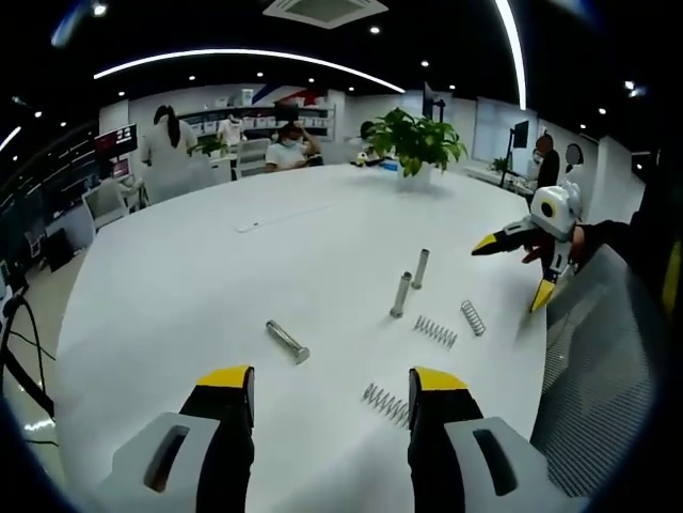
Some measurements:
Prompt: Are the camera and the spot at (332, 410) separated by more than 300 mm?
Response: no

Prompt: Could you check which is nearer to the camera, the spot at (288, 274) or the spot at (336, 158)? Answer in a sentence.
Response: Pretty sure it's the spot at (288, 274).

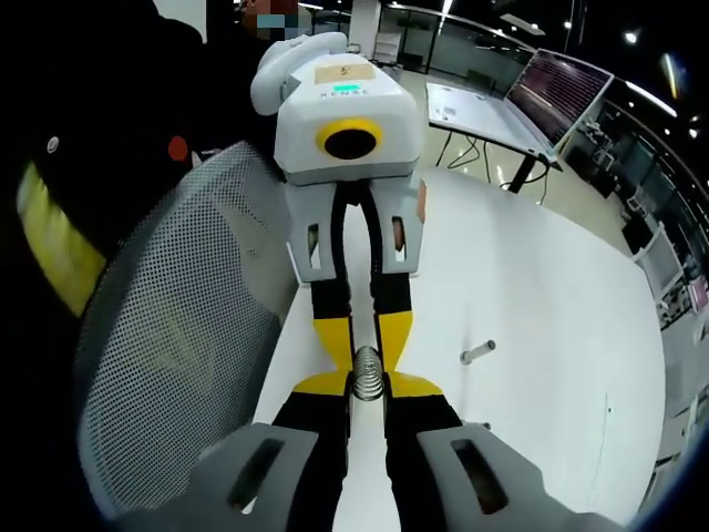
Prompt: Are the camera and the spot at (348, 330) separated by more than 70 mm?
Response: yes

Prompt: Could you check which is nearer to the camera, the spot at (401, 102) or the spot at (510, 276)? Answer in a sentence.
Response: Pretty sure it's the spot at (401, 102).

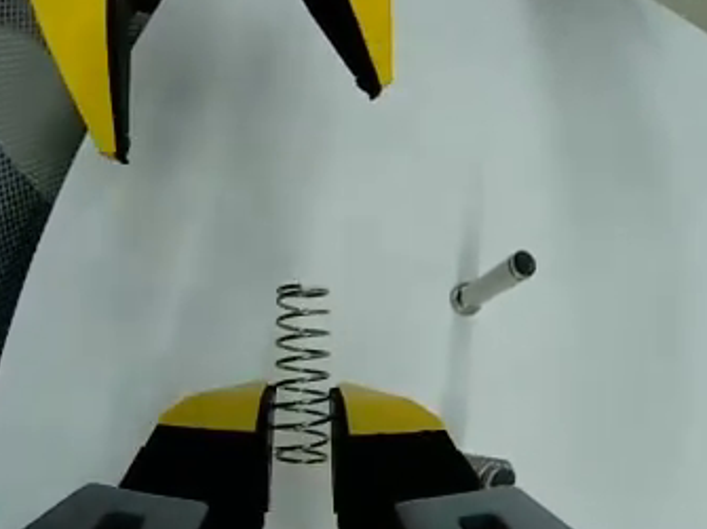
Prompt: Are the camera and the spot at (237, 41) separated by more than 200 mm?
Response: yes

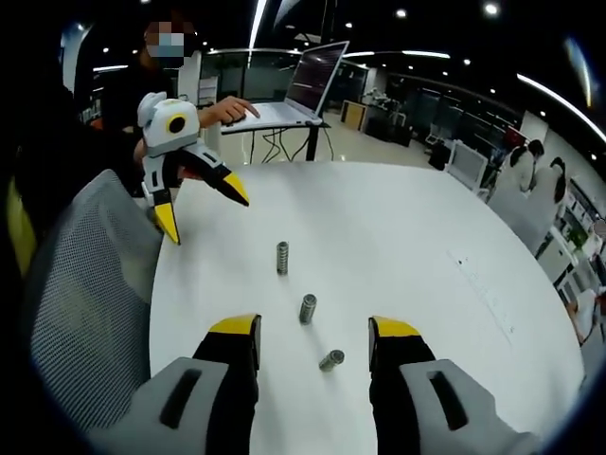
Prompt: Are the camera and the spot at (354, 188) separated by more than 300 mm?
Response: yes

